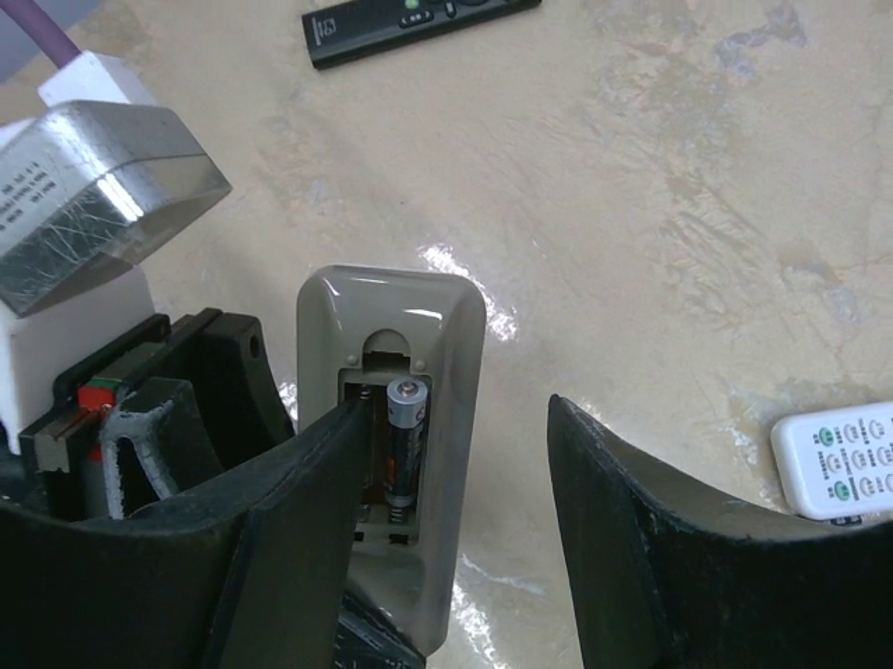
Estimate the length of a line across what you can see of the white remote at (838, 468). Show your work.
True size ≈ 4.8 cm
Endpoints: (830, 411), (845, 516)
Apparent size = sqrt((845 - 830)^2 + (516 - 411)^2) = 106 px
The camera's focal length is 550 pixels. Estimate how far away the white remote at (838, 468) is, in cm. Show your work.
Distance = focal length * true size / apparent size = 550 * 4.8 / 106 = 24.9 cm
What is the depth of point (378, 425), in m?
0.153
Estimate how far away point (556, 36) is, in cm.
34.1
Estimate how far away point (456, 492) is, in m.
0.160
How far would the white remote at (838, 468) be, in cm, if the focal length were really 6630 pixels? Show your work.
Distance = focal length * true size / apparent size = 6630 * 4.8 / 106 = 300.2 cm
